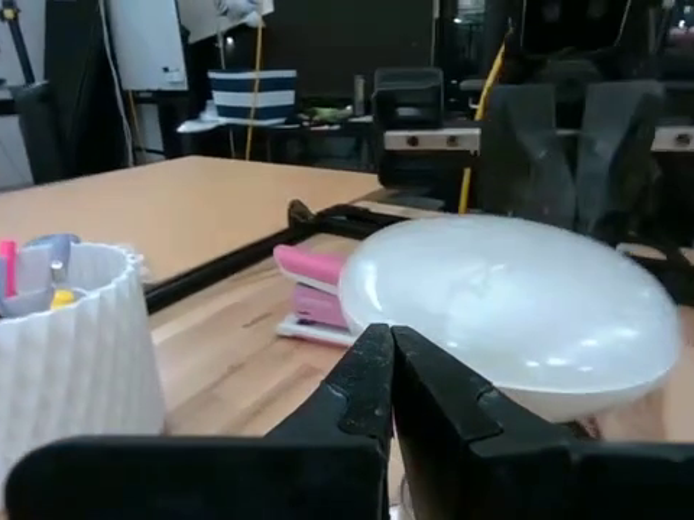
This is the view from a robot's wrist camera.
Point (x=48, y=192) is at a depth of 949 mm.
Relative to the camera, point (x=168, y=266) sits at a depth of 571 mm.
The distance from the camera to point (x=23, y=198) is 901 mm.
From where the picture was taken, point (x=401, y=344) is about 91 mm away.
